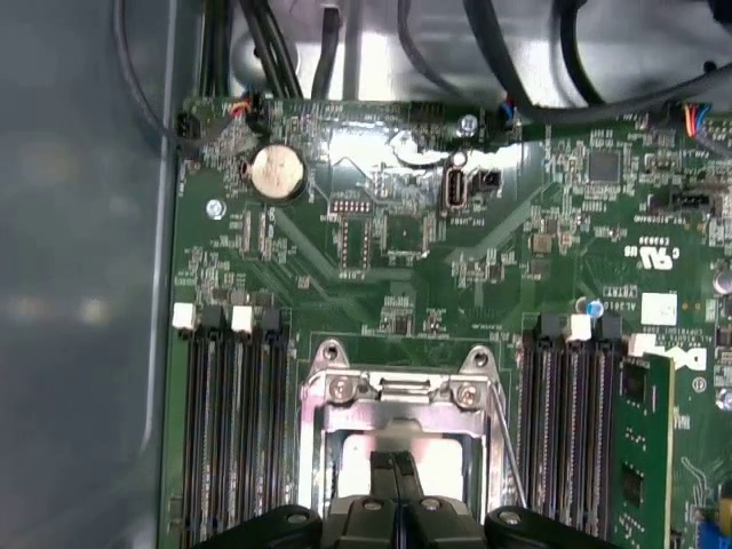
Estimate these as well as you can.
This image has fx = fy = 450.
Now find how far the cpu cover at pixel (402, 395) is from the green memory card at pixel (639, 456). Use m. Reply in plain English.
Going straight from the green memory card at pixel (639, 456) to the cpu cover at pixel (402, 395) covers 0.080 m.
Could you tell me whether the coin battery at pixel (277, 173) would fit into a gap 0.04 m wide? (Y/N)
Y
